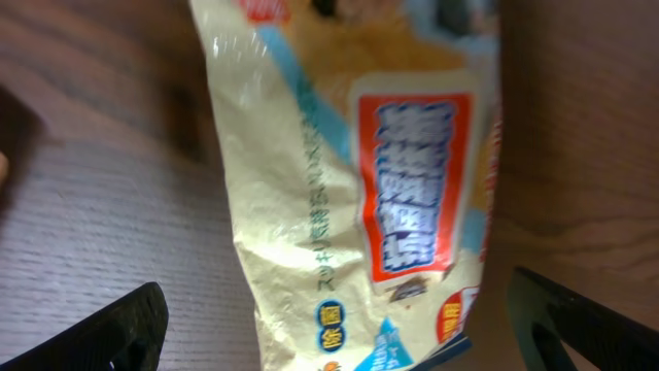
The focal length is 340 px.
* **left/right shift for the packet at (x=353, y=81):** 0.9 centimetres to the right
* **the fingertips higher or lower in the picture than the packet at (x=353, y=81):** lower
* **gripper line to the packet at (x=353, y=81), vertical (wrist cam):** 5.6 centimetres up
